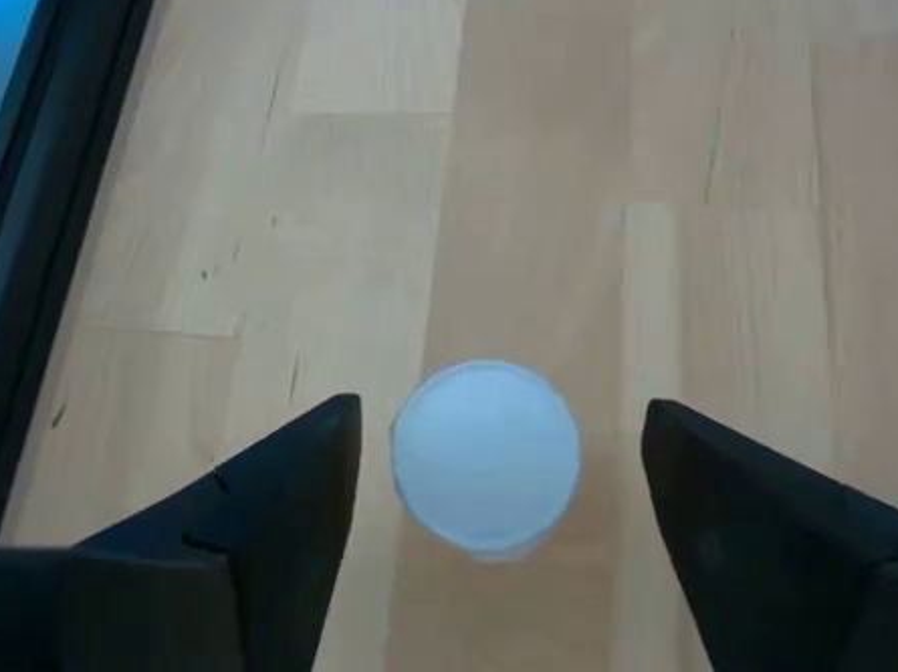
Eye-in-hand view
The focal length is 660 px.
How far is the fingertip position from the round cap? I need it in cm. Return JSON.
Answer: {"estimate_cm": 2.5}
